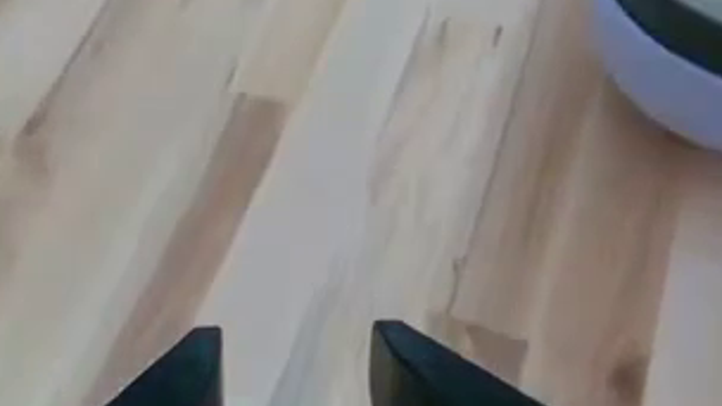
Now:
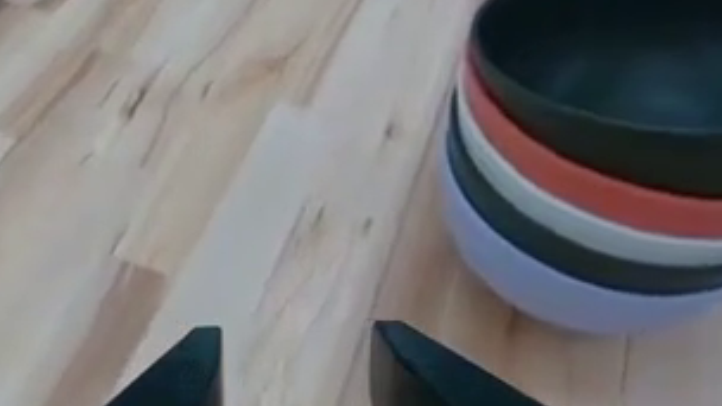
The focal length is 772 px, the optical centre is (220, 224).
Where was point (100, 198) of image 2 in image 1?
[208, 34]
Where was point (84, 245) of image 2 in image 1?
[196, 83]
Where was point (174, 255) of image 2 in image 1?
[291, 82]
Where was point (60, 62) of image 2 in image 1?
out of view
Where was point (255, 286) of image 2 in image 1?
[379, 107]
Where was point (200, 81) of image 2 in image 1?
out of view
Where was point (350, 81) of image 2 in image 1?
out of view
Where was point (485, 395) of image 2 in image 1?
on the gripper
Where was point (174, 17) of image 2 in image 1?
out of view
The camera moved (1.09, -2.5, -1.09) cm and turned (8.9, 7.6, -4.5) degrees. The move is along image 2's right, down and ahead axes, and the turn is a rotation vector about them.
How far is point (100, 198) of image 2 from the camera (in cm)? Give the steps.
Same point in image 1: (208, 34)
Lens distortion: small
With the camera's turn undone = (208, 34) rotated by (-8.9, -7.6, 4.5) degrees = (116, 152)
Shift in y = 152 - 198 = -46 px
Pixels from centre = 152 - 224 = -72 px
Depth = (focal length * move down - pixels from centre * move ahead) / shift = (772 * (-2.5) - (-72) * (-1.09)) / (-46) = (-1930 - 78.48) / (-46) = -2008.48 / (-46) = 43.7 cm
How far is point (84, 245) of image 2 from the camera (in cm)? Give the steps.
Same point in image 1: (196, 83)
Lens distortion: small
With the camera's turn undone = (196, 83) rotated by (-8.9, -7.6, 4.5) degrees = (100, 198)
Shift in y = 198 - 245 = -47 px
Pixels from centre = 198 - 224 = -26 px
Depth = (focal length * move down - pixels from centre * move ahead) / shift = (772 * (-2.5) - (-26) * (-1.09)) / (-47) = (-1930 - 28.34) / (-47) = -1958.34 / (-47) = 41.7 cm
